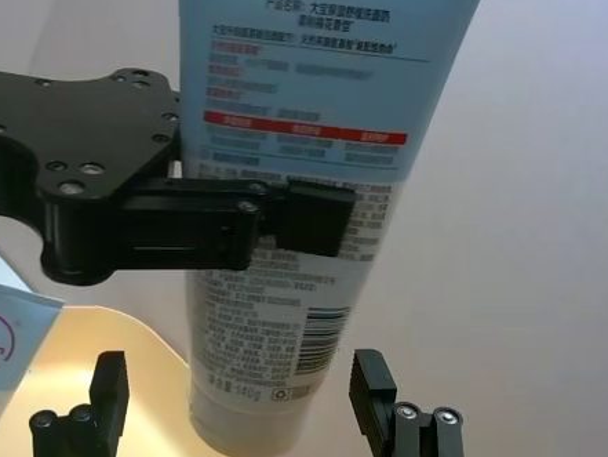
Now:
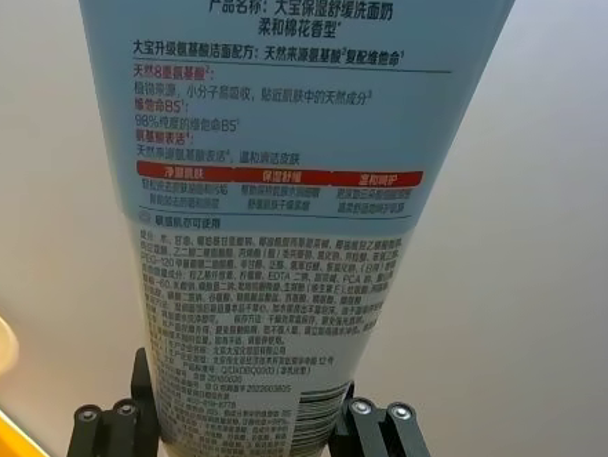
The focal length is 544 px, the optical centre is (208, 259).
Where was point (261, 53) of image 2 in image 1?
moved
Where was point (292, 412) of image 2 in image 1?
moved
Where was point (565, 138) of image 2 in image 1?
out of view
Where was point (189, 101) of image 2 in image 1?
moved
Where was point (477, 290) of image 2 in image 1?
out of view
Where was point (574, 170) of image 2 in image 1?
out of view
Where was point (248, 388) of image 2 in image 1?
moved
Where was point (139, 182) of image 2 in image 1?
moved
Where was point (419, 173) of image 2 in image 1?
on the gripper
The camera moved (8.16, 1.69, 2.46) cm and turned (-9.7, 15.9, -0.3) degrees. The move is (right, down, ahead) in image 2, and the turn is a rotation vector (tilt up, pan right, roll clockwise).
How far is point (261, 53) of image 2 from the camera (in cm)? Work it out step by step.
Match in image 1: it moved, so can't triangulate
Depth by eye ≈ 8.3 cm
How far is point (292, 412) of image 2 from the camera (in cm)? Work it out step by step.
Match in image 1: it moved, so can't triangulate
Depth by eye ≈ 13.6 cm
